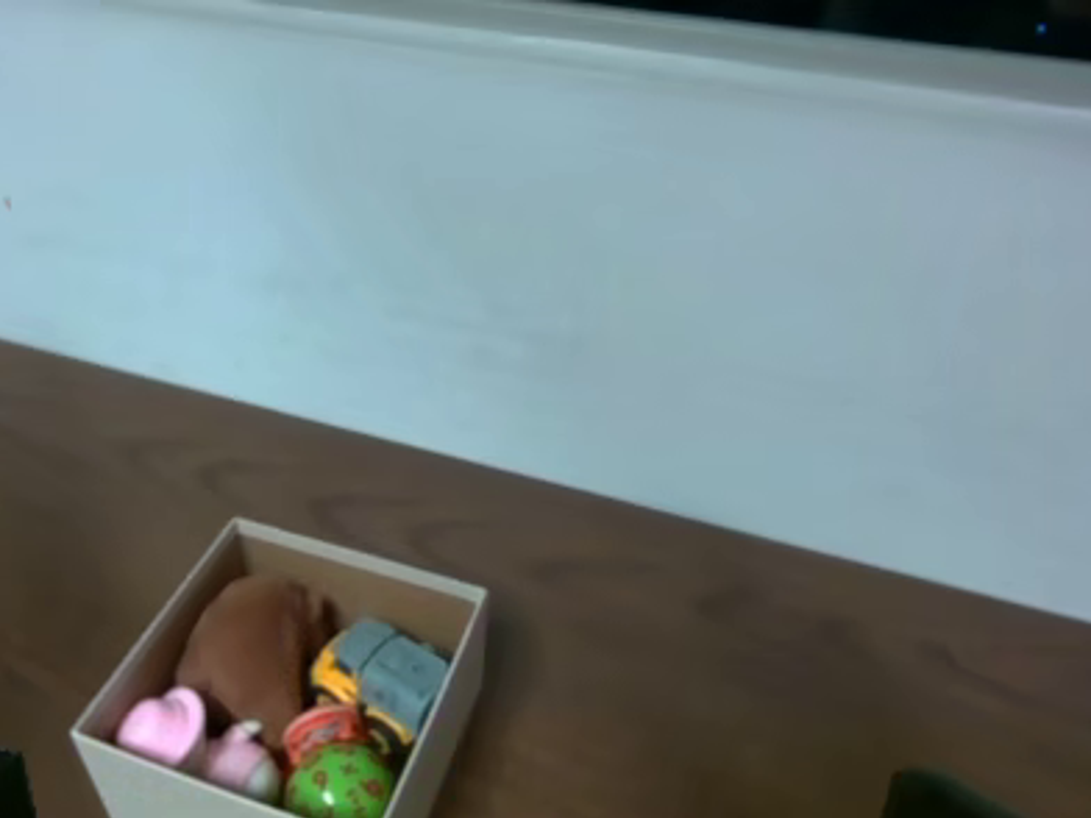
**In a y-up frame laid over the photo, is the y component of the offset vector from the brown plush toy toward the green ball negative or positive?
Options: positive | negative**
negative

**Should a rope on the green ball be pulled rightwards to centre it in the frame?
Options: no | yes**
yes

